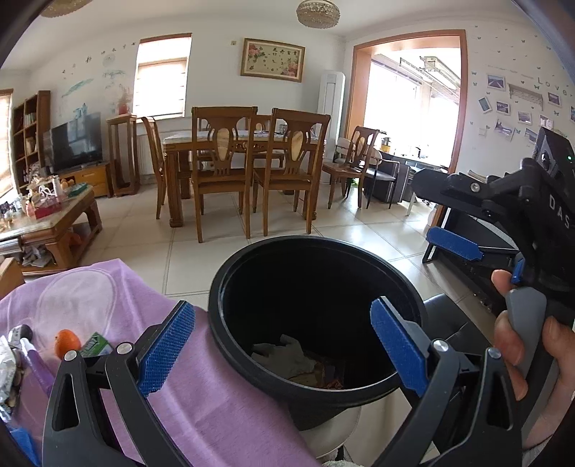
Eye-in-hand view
* **further back: the point at (390, 72) or the point at (329, 234):** the point at (390, 72)
* **lens-to-point at (195, 162) distance:** 1.4 m
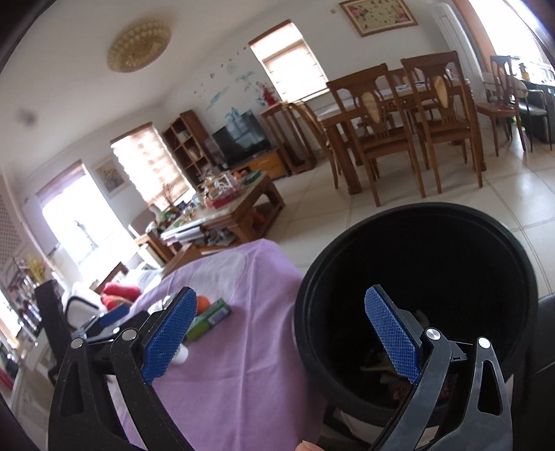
* **further back: the point at (224, 230) or the point at (156, 161):** the point at (156, 161)
* **lens-to-point at (189, 368) distance:** 0.2 m
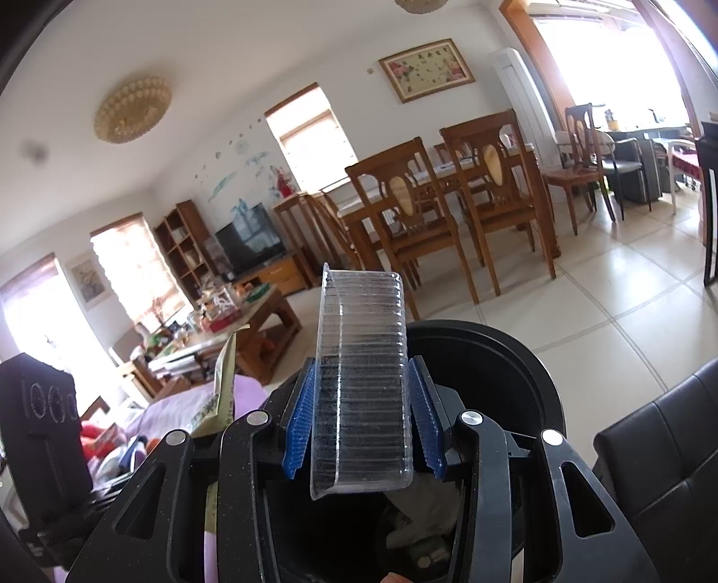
* **further back: the point at (238, 193) or the point at (496, 192):** the point at (238, 193)
* **lens-to-point at (182, 243) distance:** 3.6 m
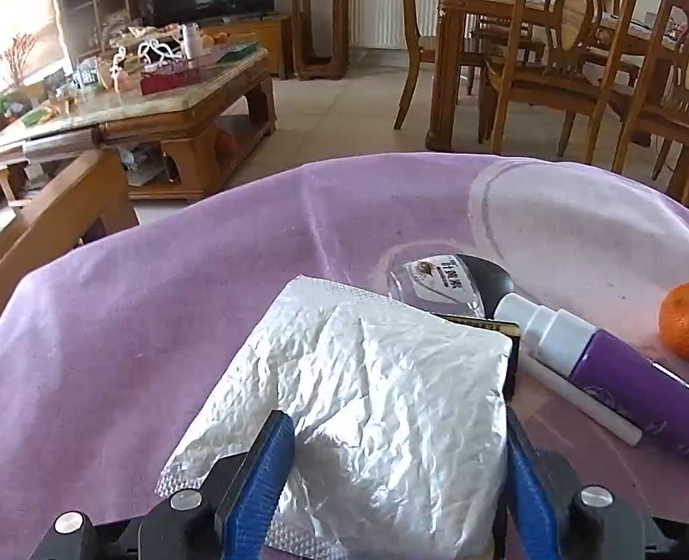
* **further back: the point at (50, 502) or the point at (65, 398):** the point at (65, 398)
* **lens-to-point at (251, 229) distance:** 0.2 m
